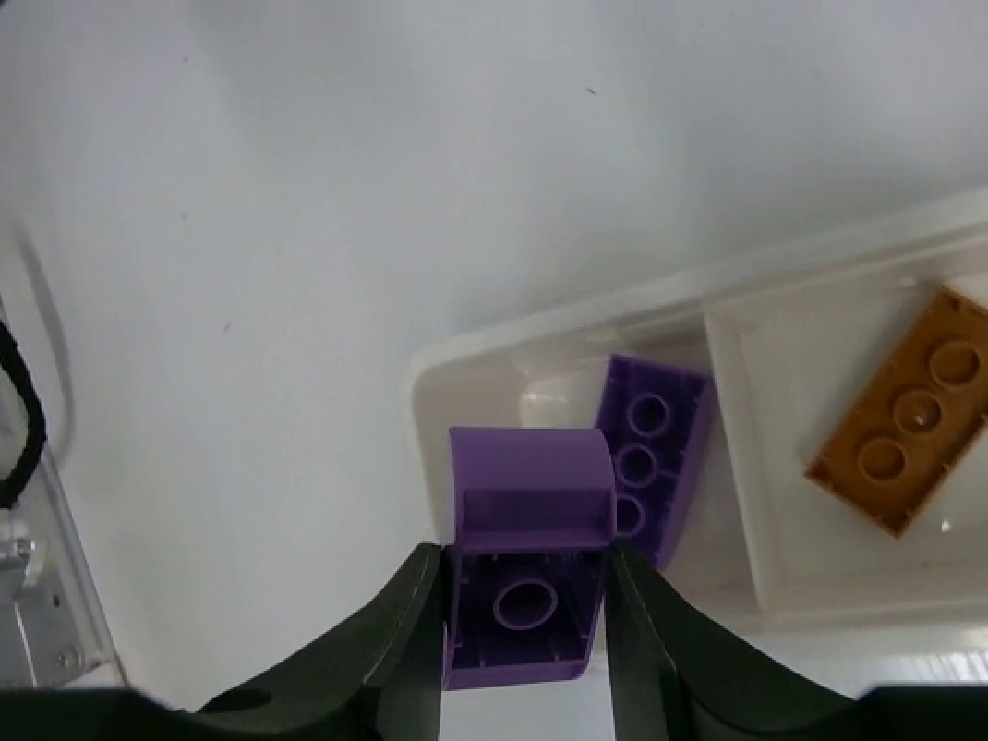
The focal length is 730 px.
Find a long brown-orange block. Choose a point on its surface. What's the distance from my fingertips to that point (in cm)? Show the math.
Where the fingertips would meet: at (527, 558), depth ≈ 14.9 cm
Long brown-orange block: at (961, 361), depth ≈ 19.7 cm
Ahead = object depth - fingertip depth = 19.7 - 14.9 = 4.8 cm
Right of the fingertips ≈ 11.7 cm
Down from the fingertips ≈ -4.6 cm
Straight-line distance = √(ahead² + right² + down²) = √(4.8² + 11.7² + (-4.6)²) = 13.5 cm
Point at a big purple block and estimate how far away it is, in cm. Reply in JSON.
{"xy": [534, 488], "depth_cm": 13.3}
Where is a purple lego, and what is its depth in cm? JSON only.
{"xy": [658, 407], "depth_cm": 22.1}
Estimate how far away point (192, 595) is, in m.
0.340
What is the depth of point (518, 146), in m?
0.261
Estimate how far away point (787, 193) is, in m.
0.224
